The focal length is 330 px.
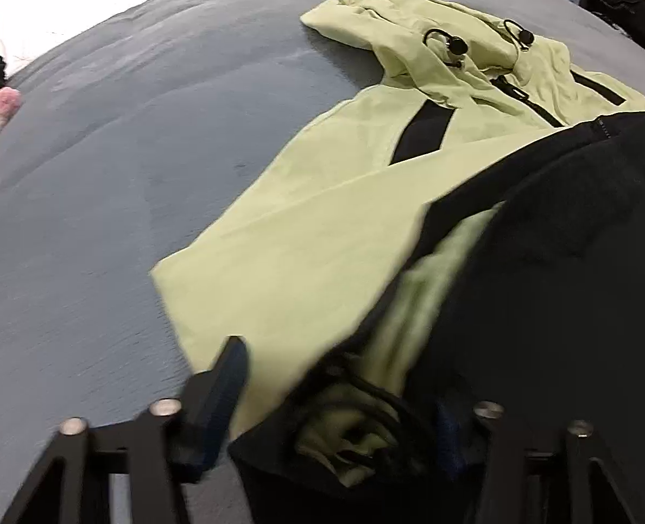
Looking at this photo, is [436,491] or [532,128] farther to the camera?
[532,128]

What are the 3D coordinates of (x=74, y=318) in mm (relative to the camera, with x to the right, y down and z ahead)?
(-146, 34, 155)

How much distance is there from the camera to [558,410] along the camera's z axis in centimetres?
10.3

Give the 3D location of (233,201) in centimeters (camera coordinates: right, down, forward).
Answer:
(-5.2, -3.5, 18.7)

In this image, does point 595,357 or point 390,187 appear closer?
point 595,357

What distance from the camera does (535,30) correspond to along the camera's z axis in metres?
0.325

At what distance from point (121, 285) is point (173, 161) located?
0.096 meters

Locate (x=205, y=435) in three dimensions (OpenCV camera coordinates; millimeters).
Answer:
(-28, 41, 69)

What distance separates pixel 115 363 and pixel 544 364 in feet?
0.660

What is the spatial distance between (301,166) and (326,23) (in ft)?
0.534

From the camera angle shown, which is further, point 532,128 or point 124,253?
point 532,128

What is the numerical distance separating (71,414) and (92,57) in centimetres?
54.8

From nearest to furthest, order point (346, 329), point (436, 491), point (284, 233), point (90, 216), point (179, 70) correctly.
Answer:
point (436, 491), point (346, 329), point (284, 233), point (90, 216), point (179, 70)

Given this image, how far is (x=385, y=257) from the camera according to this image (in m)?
0.145

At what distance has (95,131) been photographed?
0.813ft

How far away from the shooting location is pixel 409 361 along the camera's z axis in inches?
4.56

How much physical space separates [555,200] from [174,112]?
0.286 metres

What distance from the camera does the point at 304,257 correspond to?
0.156m

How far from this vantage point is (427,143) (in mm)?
185

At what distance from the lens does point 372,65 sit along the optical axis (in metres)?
0.252

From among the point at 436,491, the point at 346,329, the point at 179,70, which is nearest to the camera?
the point at 436,491

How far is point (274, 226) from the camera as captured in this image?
168 millimetres

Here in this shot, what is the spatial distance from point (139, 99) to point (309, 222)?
0.243 metres
